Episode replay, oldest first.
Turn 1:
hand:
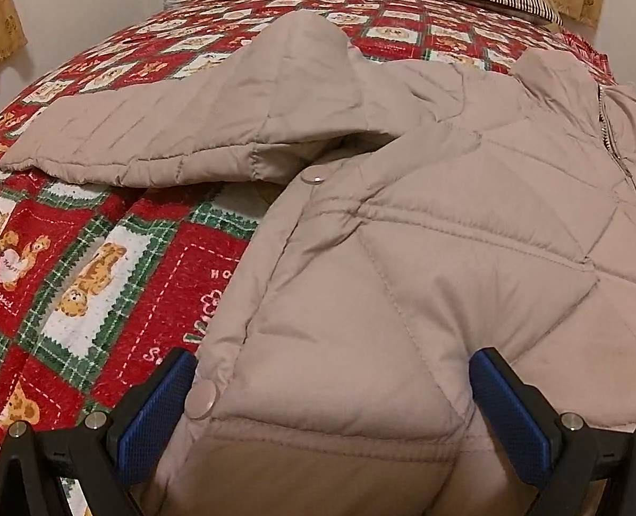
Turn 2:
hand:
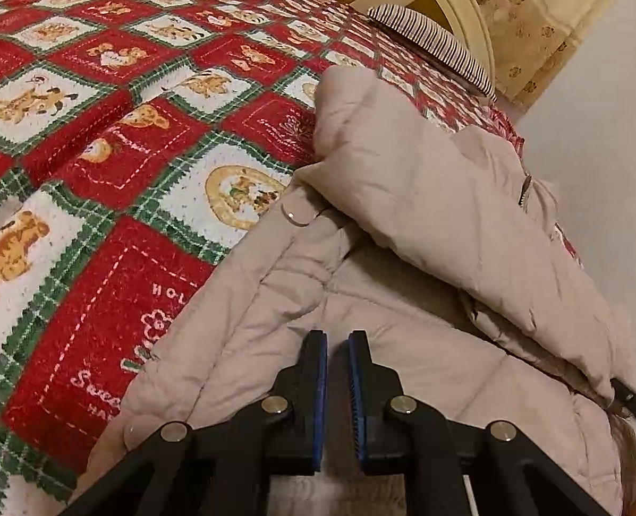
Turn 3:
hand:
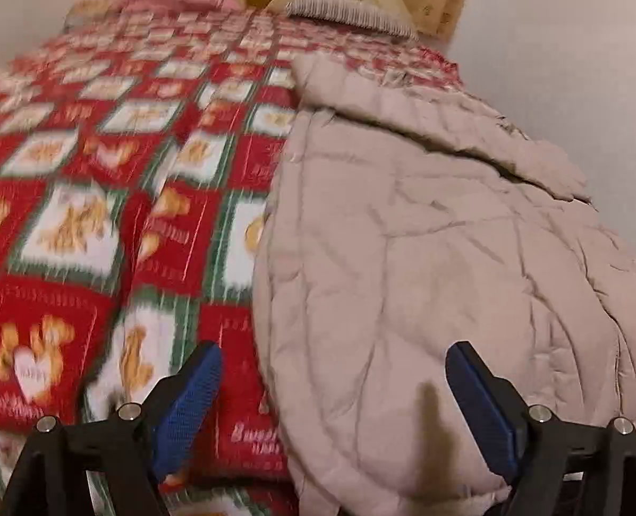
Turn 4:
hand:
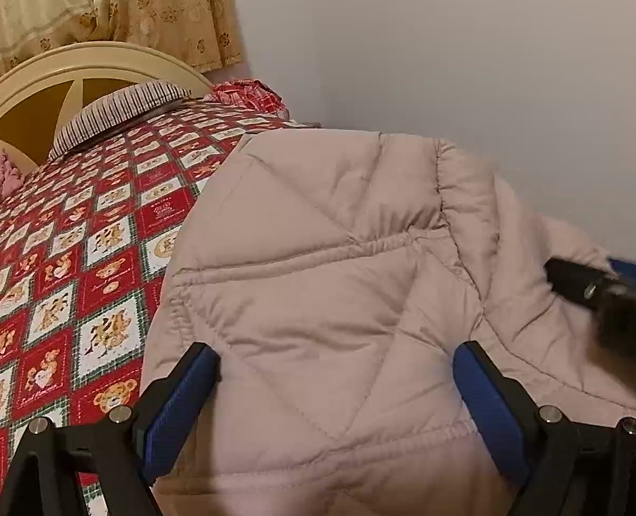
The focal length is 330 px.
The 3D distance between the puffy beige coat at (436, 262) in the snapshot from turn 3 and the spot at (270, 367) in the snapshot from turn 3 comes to 107 mm.
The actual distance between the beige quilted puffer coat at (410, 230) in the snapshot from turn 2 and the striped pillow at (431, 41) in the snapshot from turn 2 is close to 1202 mm.
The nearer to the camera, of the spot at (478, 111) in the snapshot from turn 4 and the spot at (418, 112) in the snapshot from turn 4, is the spot at (478, 111) in the snapshot from turn 4.
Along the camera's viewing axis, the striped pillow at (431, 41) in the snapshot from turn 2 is 968 mm out.
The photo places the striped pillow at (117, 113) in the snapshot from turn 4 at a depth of 977 mm.
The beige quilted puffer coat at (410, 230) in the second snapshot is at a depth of 135 mm.
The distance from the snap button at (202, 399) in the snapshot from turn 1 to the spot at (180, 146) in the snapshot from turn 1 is 134 mm.
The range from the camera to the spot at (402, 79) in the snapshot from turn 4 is 1195 mm.
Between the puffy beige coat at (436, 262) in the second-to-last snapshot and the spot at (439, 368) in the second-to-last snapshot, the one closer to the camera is the spot at (439, 368) in the second-to-last snapshot.
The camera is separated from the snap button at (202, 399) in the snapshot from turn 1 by 85 mm.
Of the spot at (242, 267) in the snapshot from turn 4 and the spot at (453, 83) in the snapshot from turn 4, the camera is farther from the spot at (453, 83) in the snapshot from turn 4.
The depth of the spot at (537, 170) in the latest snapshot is 910 mm.
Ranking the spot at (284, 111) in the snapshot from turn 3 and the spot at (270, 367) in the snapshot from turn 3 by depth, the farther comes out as the spot at (284, 111) in the snapshot from turn 3.
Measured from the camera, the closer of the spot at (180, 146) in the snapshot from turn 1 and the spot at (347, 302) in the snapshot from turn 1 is the spot at (347, 302) in the snapshot from turn 1.
